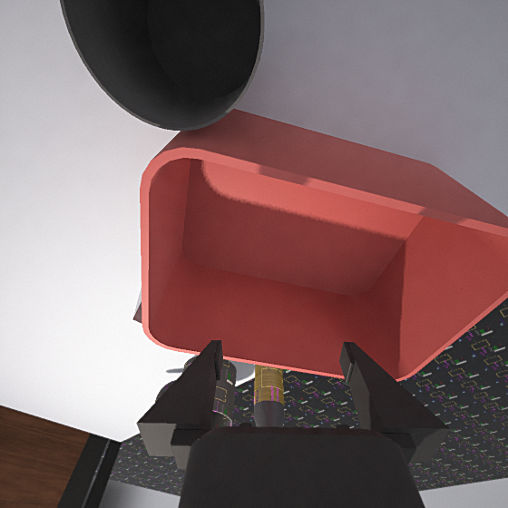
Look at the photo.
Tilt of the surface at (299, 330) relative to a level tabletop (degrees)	90 degrees
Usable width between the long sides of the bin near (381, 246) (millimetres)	163 mm
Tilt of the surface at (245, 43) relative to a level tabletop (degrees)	0 degrees
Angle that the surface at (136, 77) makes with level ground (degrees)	90 degrees
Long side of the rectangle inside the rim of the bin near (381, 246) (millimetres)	227 mm
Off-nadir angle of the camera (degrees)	38 degrees
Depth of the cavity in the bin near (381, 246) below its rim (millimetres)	108 mm
